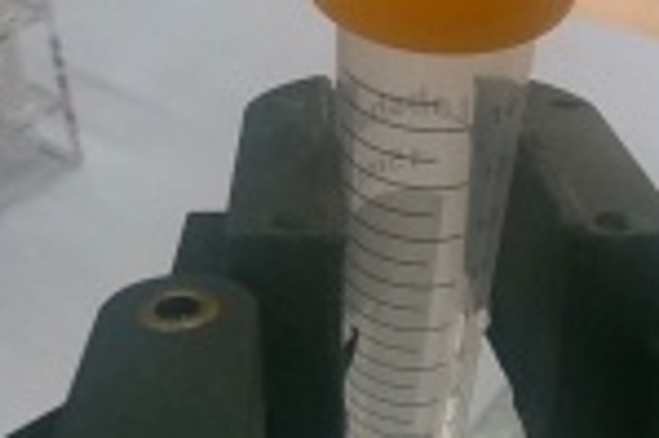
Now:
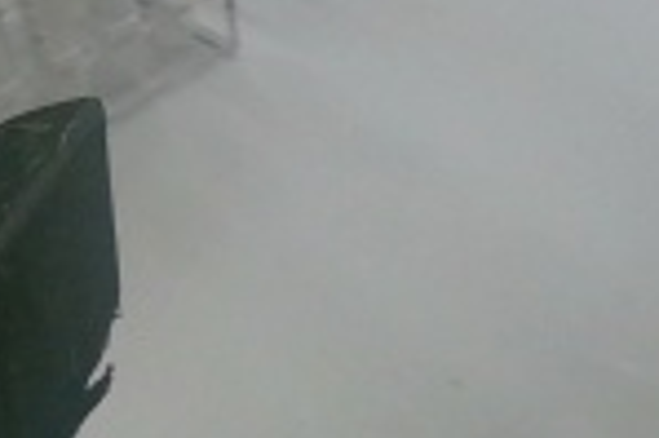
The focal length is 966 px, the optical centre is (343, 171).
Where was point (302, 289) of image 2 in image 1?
hidden
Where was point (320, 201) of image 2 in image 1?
hidden
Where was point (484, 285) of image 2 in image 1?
hidden
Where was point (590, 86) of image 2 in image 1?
hidden
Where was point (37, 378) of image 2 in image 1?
on the gripper
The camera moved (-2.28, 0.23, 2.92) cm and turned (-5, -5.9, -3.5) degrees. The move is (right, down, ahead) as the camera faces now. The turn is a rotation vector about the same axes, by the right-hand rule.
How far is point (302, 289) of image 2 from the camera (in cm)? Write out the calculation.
Match in image 1: hidden, so can't triangulate
Estimated depth ≈ 27.4 cm
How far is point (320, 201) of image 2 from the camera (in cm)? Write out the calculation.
Match in image 1: hidden, so can't triangulate
Estimated depth ≈ 30.0 cm
